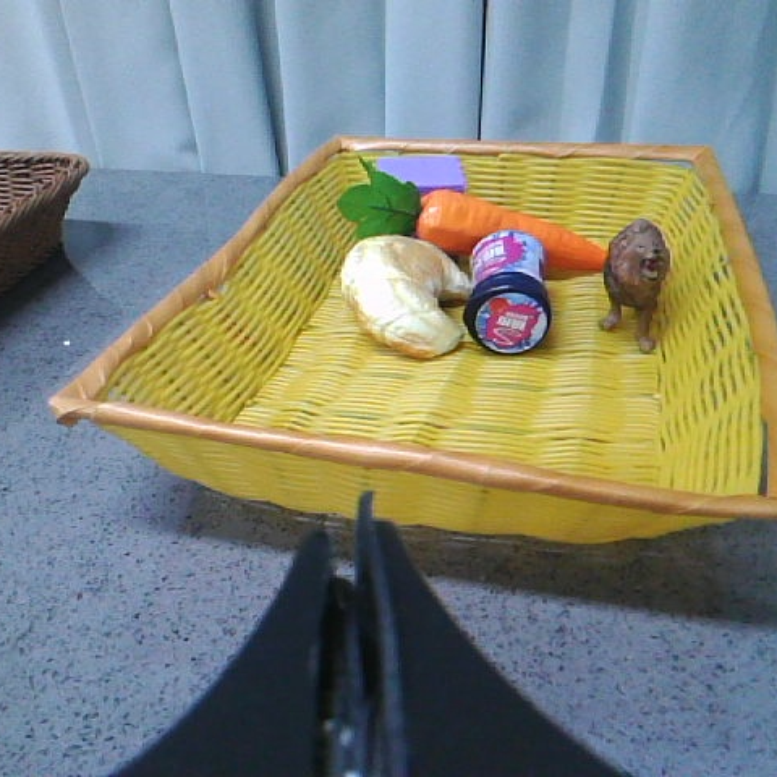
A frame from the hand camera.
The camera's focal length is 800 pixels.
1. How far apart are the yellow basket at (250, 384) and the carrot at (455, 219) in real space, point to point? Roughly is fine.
18 cm
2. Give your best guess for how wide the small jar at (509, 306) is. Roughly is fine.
4 cm
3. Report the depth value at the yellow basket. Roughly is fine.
45 cm
